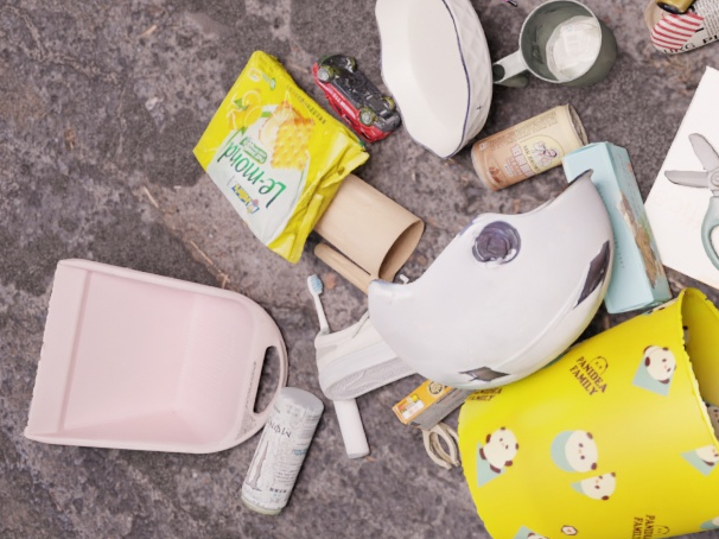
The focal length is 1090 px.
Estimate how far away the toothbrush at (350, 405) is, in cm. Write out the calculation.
Edge pixels: (307, 278), (359, 459)
True span parallel to the image plane ≈ 22.3 cm
Span in pixels = √((359 − 307)² + (459 − 278)²) = 188 px
Distance = focal length × true span ÷ span in pixels = 1090 × 22.3 ÷ 188 = 129.3 cm
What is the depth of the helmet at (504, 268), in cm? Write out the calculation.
Edge pixels: (387, 346), (606, 210)
True span parallel to the image plane ≈ 24.8 cm
Span in pixels = √((606 − 387)² + (346 − 210)²) = 258 px
Distance = focal length × true span ÷ span in pixels = 1090 × 24.8 ÷ 258 = 104.8 cm
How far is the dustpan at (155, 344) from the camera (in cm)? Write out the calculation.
Edge pixels: (43, 338), (285, 385)
True span parallel to the image plane ≈ 29.1 cm
Span in pixels = √((285 − 43)² + (385 − 338)²) = 247 px
Distance = focal length × true span ÷ span in pixels = 1090 × 29.1 ÷ 247 = 128.4 cm
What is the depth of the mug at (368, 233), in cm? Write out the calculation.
Edge pixels: (325, 210), (405, 263)
True span parallel to the image plane ≈ 11.1 cm
Span in pixels = √((405 − 325)² + (263 − 210)²) = 96 px
Distance = focal length × true span ÷ span in pixels = 1090 × 11.1 ÷ 96 = 126.0 cm
